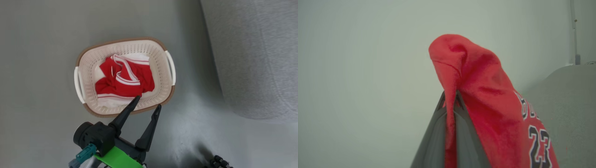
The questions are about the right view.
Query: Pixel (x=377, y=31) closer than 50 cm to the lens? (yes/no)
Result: yes
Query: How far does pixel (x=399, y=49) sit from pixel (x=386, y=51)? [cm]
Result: 4
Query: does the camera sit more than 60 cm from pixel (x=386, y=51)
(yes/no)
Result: no
